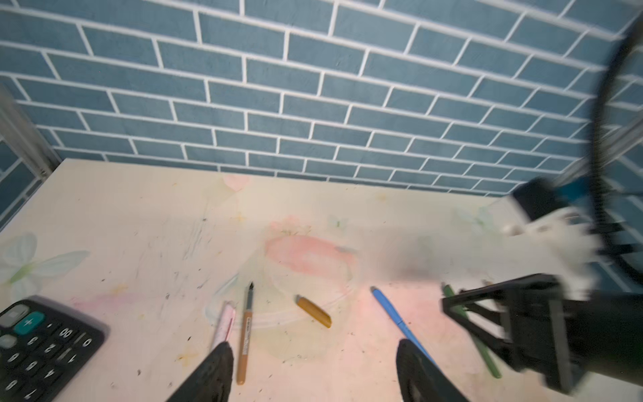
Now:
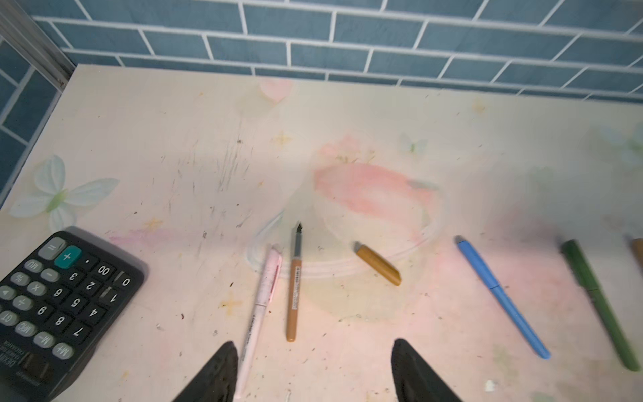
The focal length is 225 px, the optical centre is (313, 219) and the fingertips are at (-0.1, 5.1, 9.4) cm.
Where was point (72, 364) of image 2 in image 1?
out of view
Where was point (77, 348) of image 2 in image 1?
out of view
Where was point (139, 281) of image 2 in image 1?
[99, 341]
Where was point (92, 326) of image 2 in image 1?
[47, 387]
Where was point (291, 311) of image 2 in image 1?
[241, 357]
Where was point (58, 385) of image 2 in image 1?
out of view
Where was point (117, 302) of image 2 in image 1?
[75, 362]
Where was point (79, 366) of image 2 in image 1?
out of view
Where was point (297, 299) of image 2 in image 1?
[247, 346]
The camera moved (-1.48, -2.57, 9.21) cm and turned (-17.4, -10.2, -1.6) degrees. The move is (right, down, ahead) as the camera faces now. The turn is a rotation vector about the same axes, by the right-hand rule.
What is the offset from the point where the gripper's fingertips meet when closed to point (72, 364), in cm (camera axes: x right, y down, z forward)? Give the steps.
Same point in image 1: out of view, so can't triangulate
Depth: about 20.8 cm
Right of the camera: about -22.4 cm
Down from the camera: about 12.4 cm
From the fingertips = (right, down, depth) - fingertips = (-22.4, 12.4, 20.8) - (-0.1, 5.1, 9.4) = (-22.3, 7.3, 11.4) cm
Would closing now pinch that exact spot? no
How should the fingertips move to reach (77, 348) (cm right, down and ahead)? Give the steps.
Same point in image 1: out of view, so can't triangulate
Depth: about 21.4 cm
Right of the camera: about -22.5 cm
Down from the camera: about 11.4 cm
From the fingertips = (right, down, depth) - fingertips = (-22.5, 11.4, 21.4) - (-0.1, 5.1, 9.4) = (-22.4, 6.3, 12.0) cm
Would closing now pinch that exact spot? no
